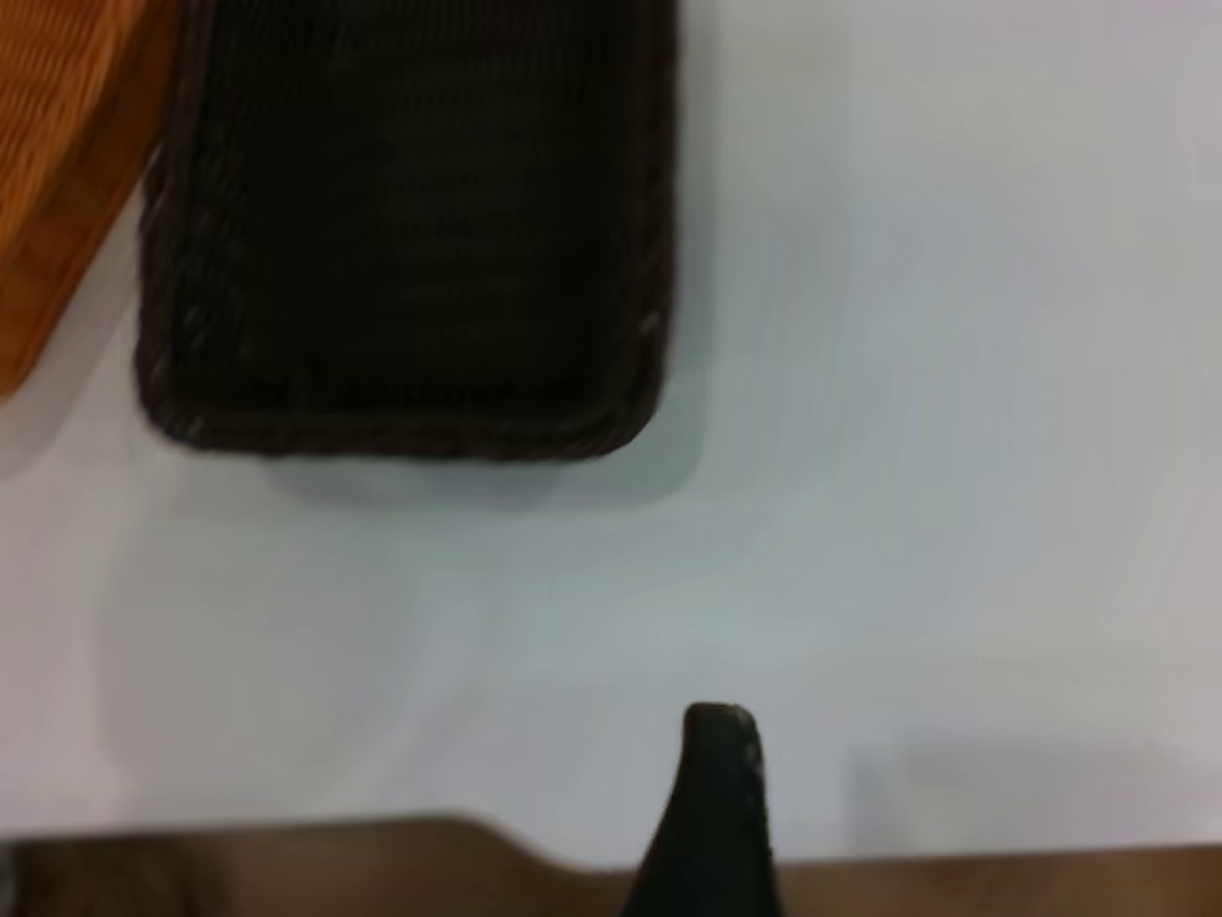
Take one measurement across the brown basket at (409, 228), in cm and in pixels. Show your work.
Real size ≈ 21.6 cm
Edges: (148, 222), (673, 231)
Size in pixels = sqrt((673 - 148)^2 + (231 - 222)^2) = 525 px
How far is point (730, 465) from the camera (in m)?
0.490
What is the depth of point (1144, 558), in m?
0.451
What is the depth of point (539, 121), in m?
0.545
